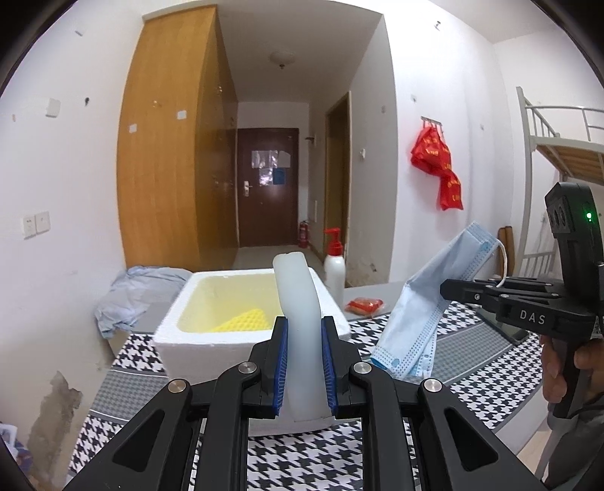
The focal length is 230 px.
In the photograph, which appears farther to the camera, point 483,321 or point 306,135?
point 306,135

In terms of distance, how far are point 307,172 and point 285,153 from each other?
0.49m

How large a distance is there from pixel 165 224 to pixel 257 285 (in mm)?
1271

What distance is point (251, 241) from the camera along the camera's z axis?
3961mm

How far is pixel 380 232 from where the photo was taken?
165.9 cm

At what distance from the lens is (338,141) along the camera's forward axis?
8.524 feet

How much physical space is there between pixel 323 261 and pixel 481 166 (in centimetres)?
232.0

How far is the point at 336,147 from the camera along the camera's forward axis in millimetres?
2629

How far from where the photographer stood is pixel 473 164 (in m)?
1.43

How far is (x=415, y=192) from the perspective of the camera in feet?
4.61

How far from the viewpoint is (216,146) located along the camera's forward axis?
5.929 feet

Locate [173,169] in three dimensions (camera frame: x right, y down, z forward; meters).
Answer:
(-0.794, -0.568, 1.178)

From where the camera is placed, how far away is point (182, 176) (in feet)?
3.95

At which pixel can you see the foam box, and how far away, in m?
(196, 342), 0.170 m

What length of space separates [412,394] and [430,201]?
1.70m

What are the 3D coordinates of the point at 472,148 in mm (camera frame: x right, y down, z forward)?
(1396, -945, 1382)

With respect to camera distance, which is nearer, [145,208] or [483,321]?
[483,321]

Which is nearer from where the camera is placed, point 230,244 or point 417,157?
point 417,157

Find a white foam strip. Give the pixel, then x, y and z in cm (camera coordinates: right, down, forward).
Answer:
(300,332), at (-0.2, 3.7, 11.8)
